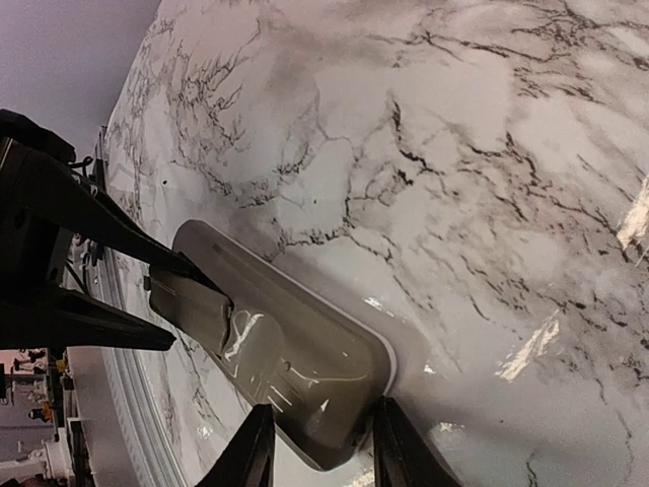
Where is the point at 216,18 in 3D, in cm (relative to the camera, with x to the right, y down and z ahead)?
(-7.8, -17.3, 22.6)

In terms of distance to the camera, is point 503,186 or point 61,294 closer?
point 503,186

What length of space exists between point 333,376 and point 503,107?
8.6 centimetres

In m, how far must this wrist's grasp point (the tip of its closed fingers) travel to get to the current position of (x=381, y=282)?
0.04

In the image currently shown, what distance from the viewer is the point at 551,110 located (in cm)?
7.1

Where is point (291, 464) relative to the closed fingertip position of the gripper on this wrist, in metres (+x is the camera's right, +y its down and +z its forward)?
(-0.012, 0.038, 0.027)

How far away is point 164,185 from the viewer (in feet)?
0.79

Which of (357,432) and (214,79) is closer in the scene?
(357,432)

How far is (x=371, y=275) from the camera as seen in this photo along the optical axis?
10.6 cm

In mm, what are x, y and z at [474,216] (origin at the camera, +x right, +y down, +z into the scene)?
(41, -6, 85)

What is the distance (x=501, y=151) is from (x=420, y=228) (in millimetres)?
32

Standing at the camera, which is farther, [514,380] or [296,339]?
[296,339]

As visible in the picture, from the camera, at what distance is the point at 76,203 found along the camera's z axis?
10.5 cm

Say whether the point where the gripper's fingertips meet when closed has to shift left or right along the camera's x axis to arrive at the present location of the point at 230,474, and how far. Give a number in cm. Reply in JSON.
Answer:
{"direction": "left", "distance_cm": 2.0}

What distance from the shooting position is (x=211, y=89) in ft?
0.68

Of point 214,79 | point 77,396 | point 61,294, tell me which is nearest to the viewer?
point 61,294

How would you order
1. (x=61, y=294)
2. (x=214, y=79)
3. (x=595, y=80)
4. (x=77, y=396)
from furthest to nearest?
(x=77, y=396) > (x=214, y=79) > (x=61, y=294) > (x=595, y=80)

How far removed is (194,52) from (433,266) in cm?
25.8

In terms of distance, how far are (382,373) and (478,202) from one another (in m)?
0.05

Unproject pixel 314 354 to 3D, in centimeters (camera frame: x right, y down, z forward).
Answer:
(0.0, 3.1, 9.4)

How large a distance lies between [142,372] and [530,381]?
27.3cm

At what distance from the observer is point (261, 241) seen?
148mm

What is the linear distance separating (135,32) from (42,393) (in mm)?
3012

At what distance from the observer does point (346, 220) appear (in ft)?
0.38

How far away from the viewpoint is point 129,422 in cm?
27.4

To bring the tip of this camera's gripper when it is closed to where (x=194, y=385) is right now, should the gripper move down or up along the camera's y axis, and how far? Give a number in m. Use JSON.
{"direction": "down", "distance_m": 0.032}

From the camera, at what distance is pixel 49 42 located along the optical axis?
38.7cm
